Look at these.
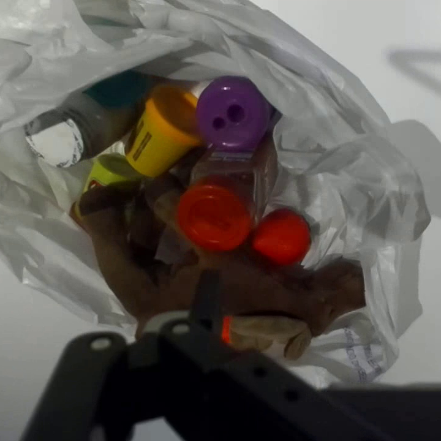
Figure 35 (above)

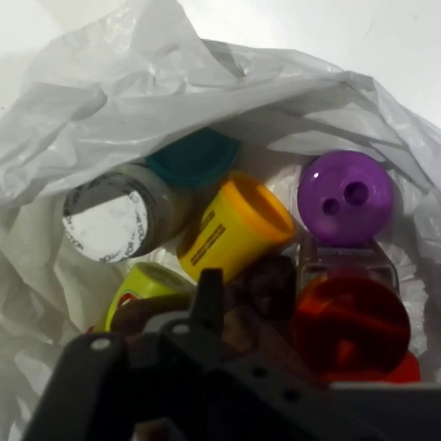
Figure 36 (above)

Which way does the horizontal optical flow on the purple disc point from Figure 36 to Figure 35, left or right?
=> left
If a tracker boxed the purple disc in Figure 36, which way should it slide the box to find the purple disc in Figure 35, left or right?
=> left
